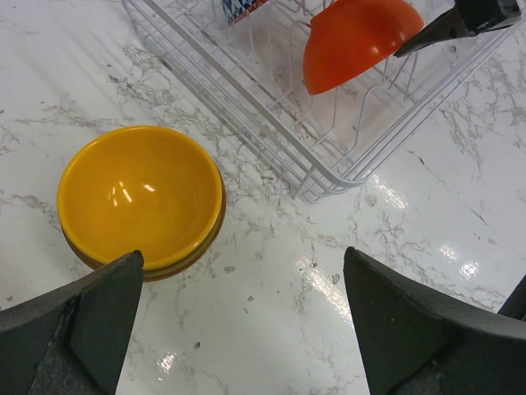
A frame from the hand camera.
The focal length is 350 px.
<question>gripper needs to line up with the yellow bowl at (141, 187). which way should it move sideways, left or right?
A) right
B) left</question>
<answer>B) left</answer>
<question>In this photo, is the dish rack at (325, 142) on the right or the left side of the gripper?
A) left
B) right</question>
<answer>B) right</answer>
<question>Looking at this image, if the gripper moves 50 centimetres forward, will the fingertips stop short of the dish rack at (325, 142)?
A) Yes
B) No</question>
<answer>B) No</answer>
<question>Does a forward translation of 15 centimetres leave the gripper's fingertips short of the point level with the yellow bowl at (141, 187)?
A) No
B) Yes</question>
<answer>A) No</answer>
